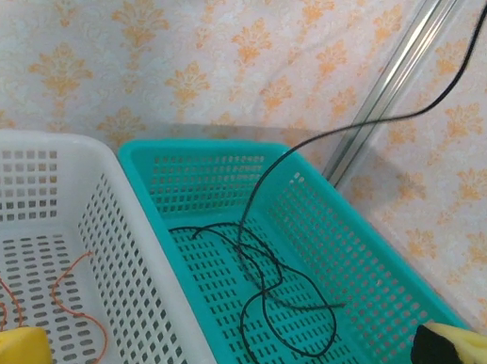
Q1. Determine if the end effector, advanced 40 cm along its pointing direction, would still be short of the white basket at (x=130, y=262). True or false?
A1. False

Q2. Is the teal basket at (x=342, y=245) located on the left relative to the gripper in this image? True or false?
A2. False

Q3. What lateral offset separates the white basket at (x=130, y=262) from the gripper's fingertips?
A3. 8.5 cm left

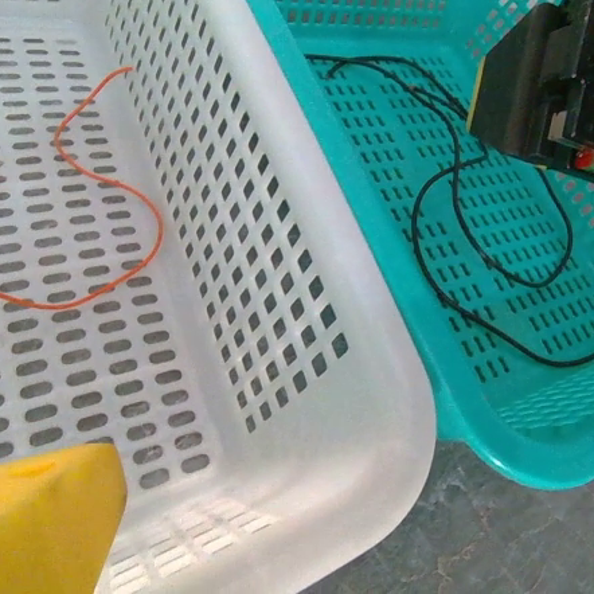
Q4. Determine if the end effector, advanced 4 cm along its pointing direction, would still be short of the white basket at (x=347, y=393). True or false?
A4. True

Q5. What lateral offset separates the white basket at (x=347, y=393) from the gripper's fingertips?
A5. 0.8 cm left

